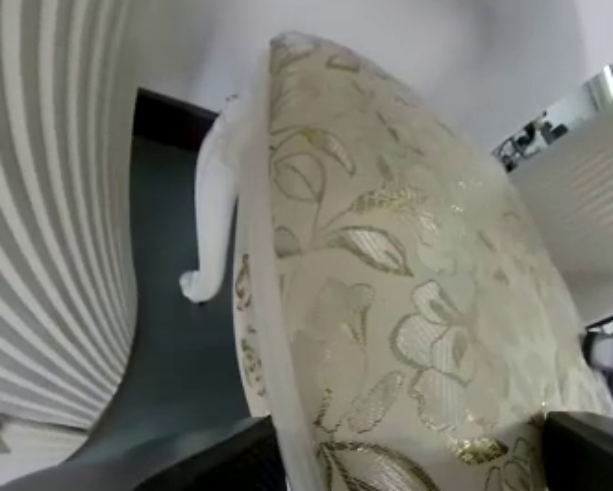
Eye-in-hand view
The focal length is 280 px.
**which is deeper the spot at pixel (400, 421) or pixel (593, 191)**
pixel (593, 191)

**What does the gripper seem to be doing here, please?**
It seems to be positioned close to a piece of furniture, perhaps to touch or handle it, though the exact task isn't clear.

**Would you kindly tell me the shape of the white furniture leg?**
Curved, with a rounded foot

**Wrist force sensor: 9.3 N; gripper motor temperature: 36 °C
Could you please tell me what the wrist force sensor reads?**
9.3 N

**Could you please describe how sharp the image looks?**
The image is rather soft and slightly blurry, especially toward the edges.

